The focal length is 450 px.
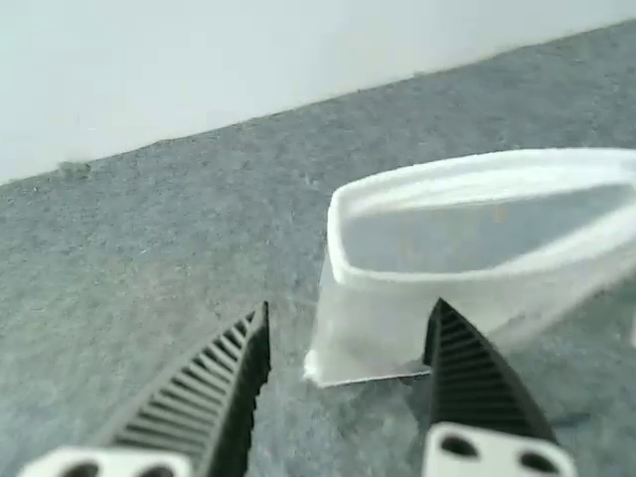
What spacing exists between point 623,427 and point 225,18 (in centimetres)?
45.1

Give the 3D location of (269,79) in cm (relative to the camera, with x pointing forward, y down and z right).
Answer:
(48.3, -17.6, -5.1)

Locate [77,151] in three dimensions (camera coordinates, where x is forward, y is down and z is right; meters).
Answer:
(0.525, -0.106, -0.280)

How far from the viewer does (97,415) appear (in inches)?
12.34

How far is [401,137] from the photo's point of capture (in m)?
0.401

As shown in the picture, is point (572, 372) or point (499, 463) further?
point (572, 372)

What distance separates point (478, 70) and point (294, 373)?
1.078 ft

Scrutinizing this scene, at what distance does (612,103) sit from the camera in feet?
1.250

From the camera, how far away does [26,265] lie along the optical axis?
0.395 metres

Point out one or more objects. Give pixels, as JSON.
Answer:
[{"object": "pouch", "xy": [447, 258]}]

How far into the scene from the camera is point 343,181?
386 mm

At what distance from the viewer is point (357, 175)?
0.387 metres

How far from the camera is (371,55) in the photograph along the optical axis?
0.471 m

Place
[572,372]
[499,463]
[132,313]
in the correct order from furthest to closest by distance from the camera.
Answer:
[132,313]
[572,372]
[499,463]

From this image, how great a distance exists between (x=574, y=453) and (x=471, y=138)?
248 millimetres

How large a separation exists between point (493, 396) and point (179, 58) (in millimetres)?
464

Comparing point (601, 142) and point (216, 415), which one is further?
point (601, 142)

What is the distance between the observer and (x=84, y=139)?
515mm
